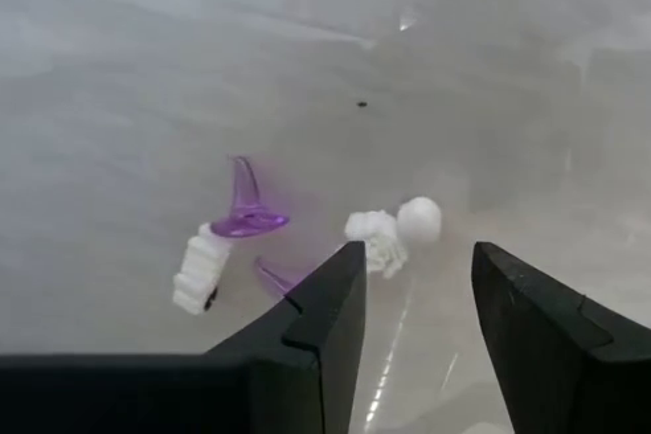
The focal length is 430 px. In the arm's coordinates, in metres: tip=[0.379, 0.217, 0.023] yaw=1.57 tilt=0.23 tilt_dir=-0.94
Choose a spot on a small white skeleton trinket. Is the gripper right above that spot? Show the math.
Small white skeleton trinket: pixel (394, 233)
Going straight down, the gripper lands at: (438, 229)
Offset right in the picture: about -0.012 m
Offset up in the picture: about -0.002 m
Picture right, in the arm's axes = (cos(yaw), sin(yaw)) = (cos(1.57), sin(1.57)) = (0.001, 1.000)
Picture up, in the arm's axes = (-sin(yaw), cos(yaw)) = (-1.000, 0.001)
Move = offset right * picture right + offset up * picture up = -0.012 * (0.001, 1.000) + (-0.002) * (-1.000, 0.001) = (0.002, -0.012) m
New position = tip + move = (0.379, 0.217) + (0.002, -0.012) = (0.381, 0.205) m
Length of the move = sqrt(0.002^2 + (-0.012)^2) = 0.012 m
Lined up (within 0.02 m)? 0.012 < 0.02, so yes
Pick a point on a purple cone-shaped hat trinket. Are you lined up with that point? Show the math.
Purple cone-shaped hat trinket: pixel (244, 205)
Going straight down, the gripper lands at: (438, 229)
Offset right in the picture: about -0.060 m
Offset up in the picture: about 0.002 m
Picture right, in the arm's axes = (cos(yaw), sin(yaw)) = (cos(1.57), sin(1.57)) = (0.001, 1.000)
Picture up, in the arm's axes = (-sin(yaw), cos(yaw)) = (-1.000, 0.001)
Move = offset right * picture right + offset up * picture up = -0.060 * (0.001, 1.000) + 0.002 * (-1.000, 0.001) = (-0.002, -0.060) m
New position = tip + move = (0.379, 0.217) + (-0.002, -0.060) = (0.377, 0.157) m
Length of the move = sqrt((-0.002)^2 + (-0.060)^2) = 0.060 m
Lined up (within 0.02 m)? 0.060 >= 0.02, so no
